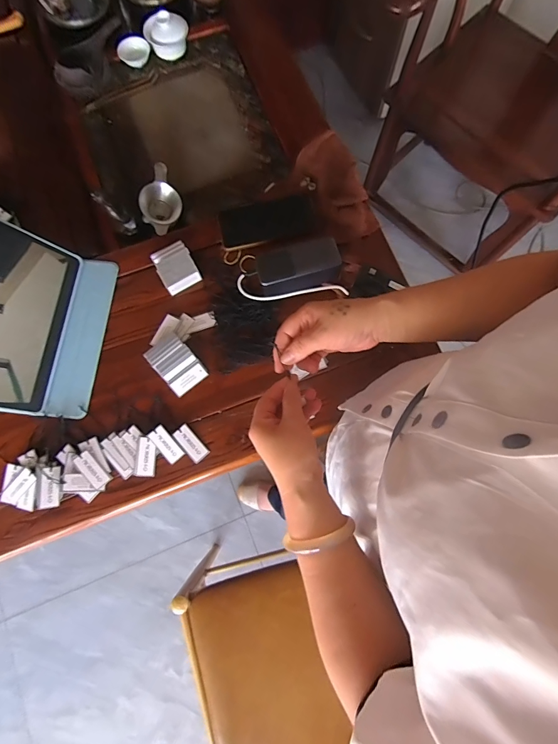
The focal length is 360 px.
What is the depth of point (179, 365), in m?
0.566
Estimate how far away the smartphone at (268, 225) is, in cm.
62.6
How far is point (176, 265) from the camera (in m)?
0.595
